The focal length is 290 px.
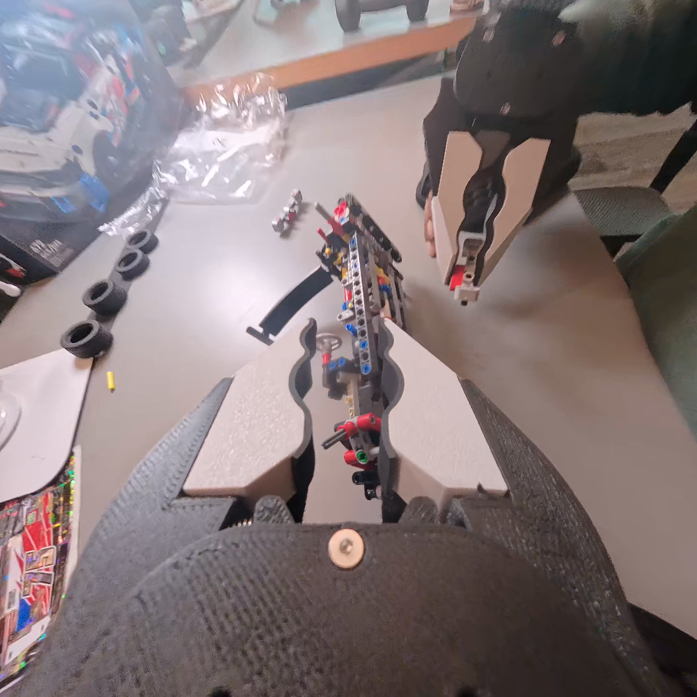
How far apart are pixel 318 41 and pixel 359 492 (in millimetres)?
754

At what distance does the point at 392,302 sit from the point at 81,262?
50.6cm

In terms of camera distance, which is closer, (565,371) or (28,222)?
(565,371)

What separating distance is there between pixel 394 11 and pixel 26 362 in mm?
828

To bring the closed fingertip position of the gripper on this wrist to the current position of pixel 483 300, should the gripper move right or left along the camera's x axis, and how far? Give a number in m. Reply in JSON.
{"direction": "right", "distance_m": 0.133}

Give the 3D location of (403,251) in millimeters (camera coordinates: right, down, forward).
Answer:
(64, -113, 339)

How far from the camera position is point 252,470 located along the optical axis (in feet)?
0.219

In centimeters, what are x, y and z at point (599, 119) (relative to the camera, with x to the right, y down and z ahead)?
(130.9, -119.3, 152.2)

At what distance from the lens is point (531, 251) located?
304 mm

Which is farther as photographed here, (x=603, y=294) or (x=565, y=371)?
(x=603, y=294)

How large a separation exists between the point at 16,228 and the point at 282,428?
0.566 metres

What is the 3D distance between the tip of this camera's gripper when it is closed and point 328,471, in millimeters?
143

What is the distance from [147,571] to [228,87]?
712 mm

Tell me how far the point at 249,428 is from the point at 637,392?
0.286 metres

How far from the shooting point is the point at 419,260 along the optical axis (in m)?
0.327

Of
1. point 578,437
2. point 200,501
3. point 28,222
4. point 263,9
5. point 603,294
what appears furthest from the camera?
point 263,9

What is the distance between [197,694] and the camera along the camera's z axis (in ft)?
0.119

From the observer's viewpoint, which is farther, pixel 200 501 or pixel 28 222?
pixel 28 222

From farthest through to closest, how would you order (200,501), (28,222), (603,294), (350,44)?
(350,44) > (28,222) > (603,294) > (200,501)

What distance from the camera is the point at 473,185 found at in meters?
0.254

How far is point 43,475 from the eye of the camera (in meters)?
0.279

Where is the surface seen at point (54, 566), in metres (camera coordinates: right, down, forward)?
(-0.241, 0.179, 0.239)

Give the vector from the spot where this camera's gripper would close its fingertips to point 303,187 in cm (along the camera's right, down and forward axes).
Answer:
(-6.8, -22.7, 28.6)

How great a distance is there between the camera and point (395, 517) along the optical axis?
8.31 inches

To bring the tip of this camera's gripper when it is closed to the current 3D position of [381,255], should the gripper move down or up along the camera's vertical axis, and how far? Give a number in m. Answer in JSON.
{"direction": "up", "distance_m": 0.065}

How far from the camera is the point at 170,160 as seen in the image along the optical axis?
0.501 metres

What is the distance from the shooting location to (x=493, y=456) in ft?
0.231
